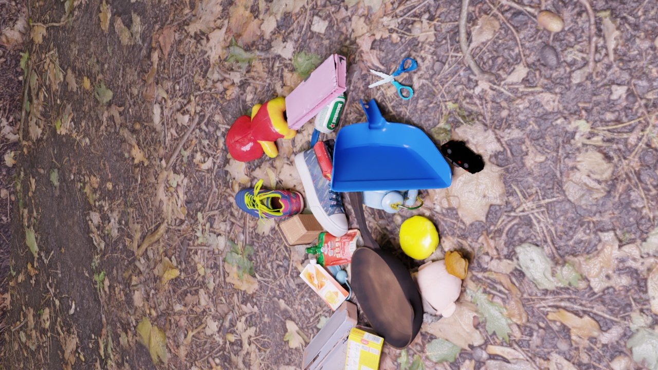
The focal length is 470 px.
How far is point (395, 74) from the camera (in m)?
1.03
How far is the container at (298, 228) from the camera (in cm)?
116.6
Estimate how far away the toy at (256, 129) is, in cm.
124.7
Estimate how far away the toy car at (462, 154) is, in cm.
93.5
